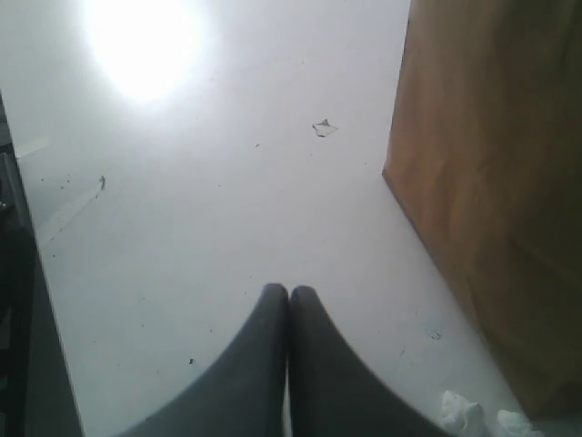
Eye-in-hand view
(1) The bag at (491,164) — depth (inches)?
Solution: Approximately 8.7 in
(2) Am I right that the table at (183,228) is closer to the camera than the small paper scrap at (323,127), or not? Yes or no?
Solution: Yes
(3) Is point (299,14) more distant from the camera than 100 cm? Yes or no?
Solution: No
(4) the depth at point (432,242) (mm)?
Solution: Approximately 332 mm
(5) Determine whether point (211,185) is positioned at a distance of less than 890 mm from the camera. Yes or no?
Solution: Yes
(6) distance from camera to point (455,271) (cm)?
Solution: Approximately 30.8 cm
